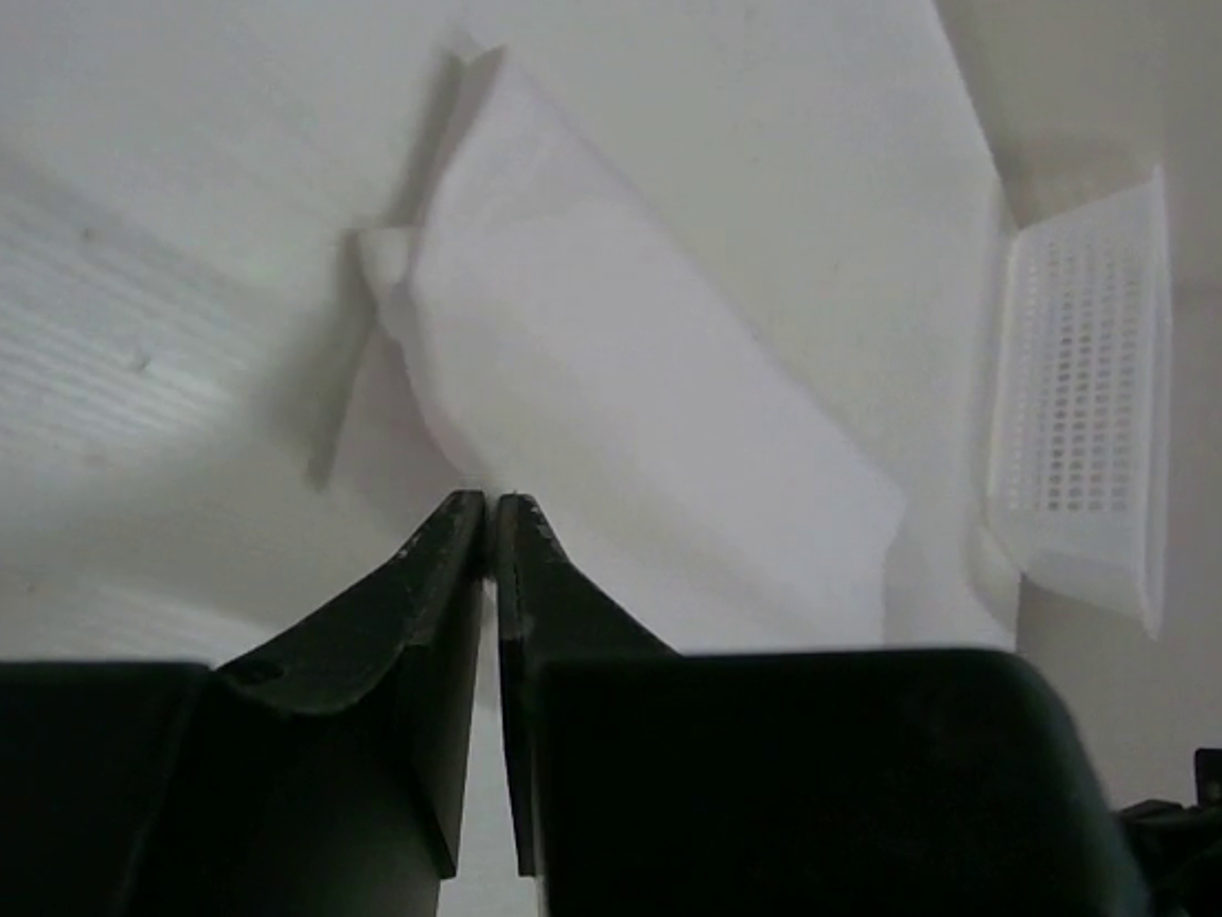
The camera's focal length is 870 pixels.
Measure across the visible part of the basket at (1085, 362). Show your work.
Actual span ≈ 32.4 cm
Edges: (1074, 597), (1085, 207)
Span in the image = √((1085 - 1074)² + (597 - 207)²) = 390 px
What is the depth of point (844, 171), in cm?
44.7
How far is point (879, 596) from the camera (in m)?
0.490
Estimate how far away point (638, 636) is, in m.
0.086
